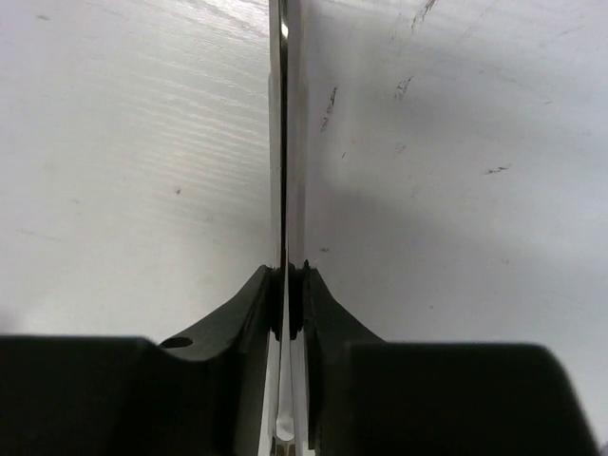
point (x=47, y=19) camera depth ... 0.119 metres
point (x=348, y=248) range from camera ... 0.152 metres
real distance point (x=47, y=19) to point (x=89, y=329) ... 0.134 metres
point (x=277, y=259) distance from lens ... 0.156 metres
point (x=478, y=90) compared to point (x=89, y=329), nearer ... point (x=478, y=90)
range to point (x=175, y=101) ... 0.128 metres
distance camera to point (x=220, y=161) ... 0.138 metres
